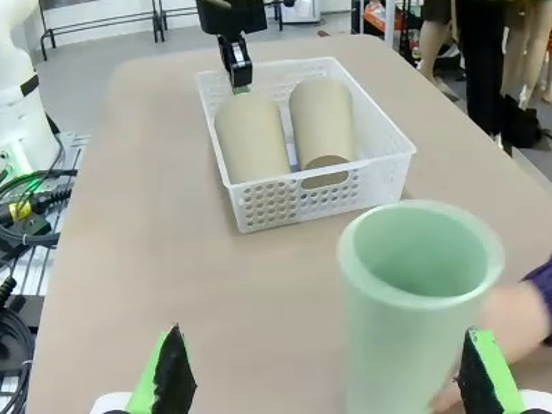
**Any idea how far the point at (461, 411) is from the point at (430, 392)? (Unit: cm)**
about 8.8 centimeters

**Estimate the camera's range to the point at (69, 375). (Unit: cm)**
about 40.5 centimeters

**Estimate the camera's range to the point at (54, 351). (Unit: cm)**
about 42.8 centimeters

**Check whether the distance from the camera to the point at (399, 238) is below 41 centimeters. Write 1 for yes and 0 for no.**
1

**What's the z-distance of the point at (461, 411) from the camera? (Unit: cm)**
about 35.5 centimeters

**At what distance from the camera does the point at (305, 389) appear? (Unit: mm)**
about 388 millimeters

